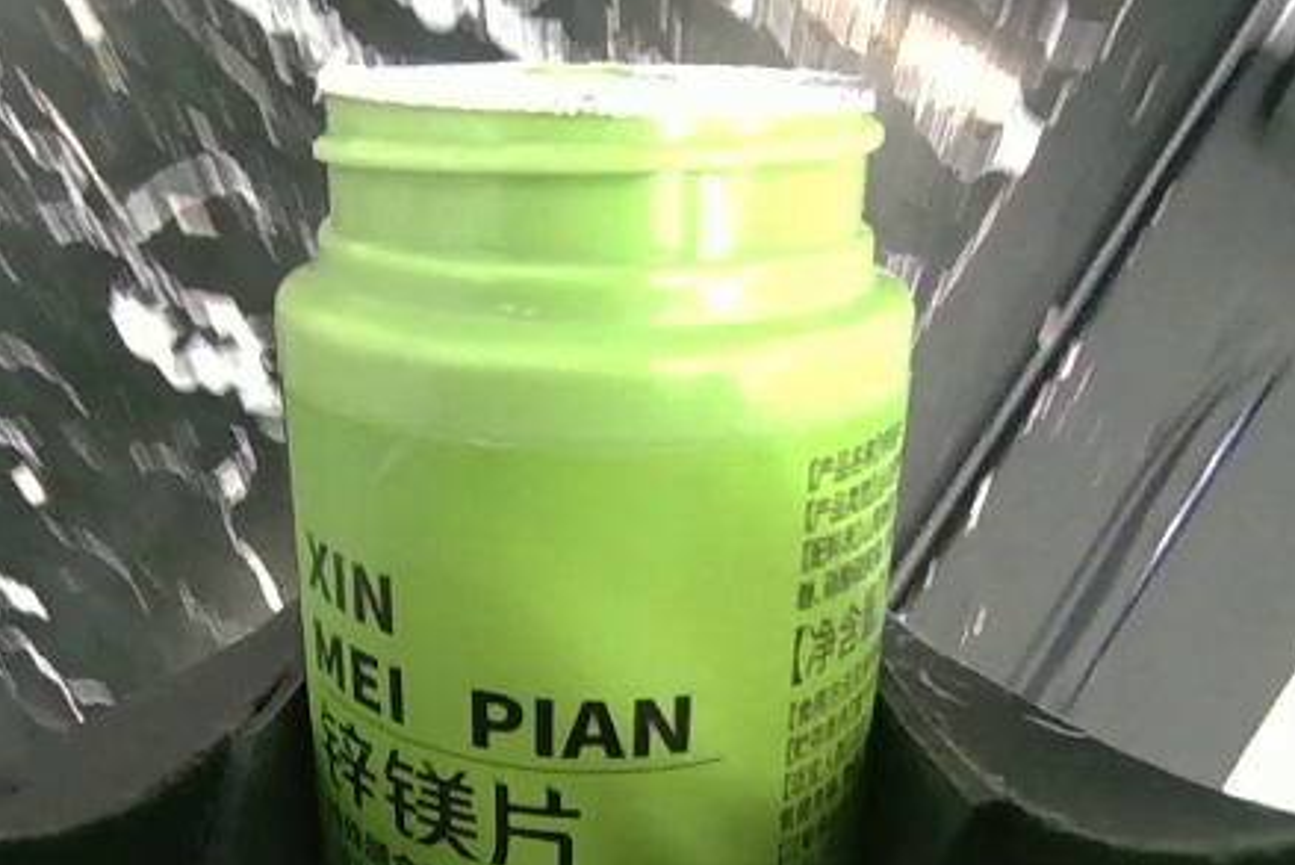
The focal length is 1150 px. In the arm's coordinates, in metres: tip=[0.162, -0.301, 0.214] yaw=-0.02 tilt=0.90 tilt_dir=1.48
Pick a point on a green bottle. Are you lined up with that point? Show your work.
Green bottle: at (588, 479)
Where the gripper would land if lowered straight down: (591, 579)
Offset right in the image ~ -0.007 m
Offset up in the image ~ 0.014 m
Image right, in the arm's axes = (cos(yaw), sin(yaw)) = (cos(-0.02), sin(-0.02)) = (1.000, -0.020)
Image up, in the arm's axes = (-sin(yaw), cos(yaw)) = (0.020, 1.000)
Move = offset right * image right + offset up * image up = -0.007 * (1.000, -0.020) + 0.014 * (0.020, 1.000) = (-0.007, 0.014) m
Target = tip + move = (0.162, -0.301) + (-0.007, 0.014) = (0.155, -0.287) m
Length of the move = sqrt((-0.007)**2 + 0.014**2) = 0.016 m
Lined up (within 0.02 m)? 0.016 < 0.02, so yes
